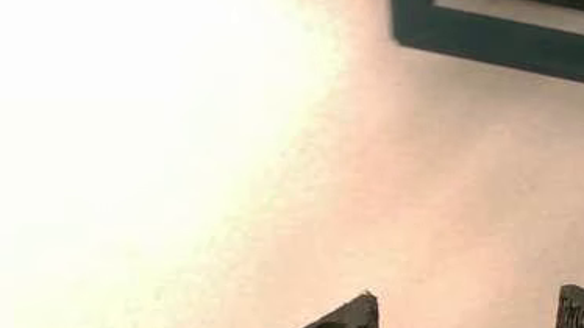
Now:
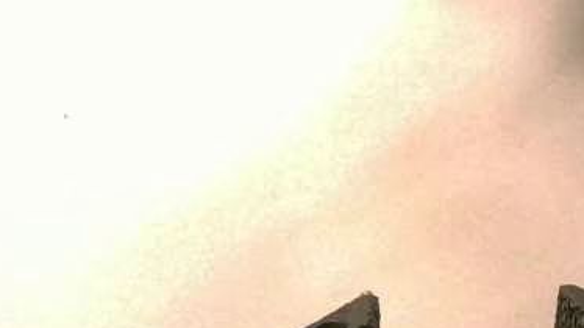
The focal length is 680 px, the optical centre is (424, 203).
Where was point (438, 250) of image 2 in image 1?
[303, 277]
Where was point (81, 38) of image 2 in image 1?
out of view
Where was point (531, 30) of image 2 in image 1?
[345, 34]
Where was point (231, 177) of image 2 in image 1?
[86, 246]
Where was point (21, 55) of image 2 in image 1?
out of view
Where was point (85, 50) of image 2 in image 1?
out of view
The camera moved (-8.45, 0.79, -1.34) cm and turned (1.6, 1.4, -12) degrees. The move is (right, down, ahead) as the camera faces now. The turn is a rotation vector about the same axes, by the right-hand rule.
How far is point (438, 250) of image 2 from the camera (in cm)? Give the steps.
Match in image 1: (303, 277)
Lens distortion: small
With the camera's turn undone = (303, 277) rotated by (-1.6, -1.4, 12) degrees = (271, 268)
Disparity in x = 271 - 438 = -167 px
Pixels from centre = 271 - 424 = -153 px
Depth = (focal length · move right - pixels from centre · move ahead) / disparity = (680 · (-8.45) - (-153) · (-1.34)) / (-167) = (-5746 - 205.02) / (-167) = -5951.02 / (-167) = 35.6 cm
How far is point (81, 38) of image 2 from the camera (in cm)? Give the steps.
Match in image 1: out of view, so can't triangulate
Depth ≈ 36.3 cm
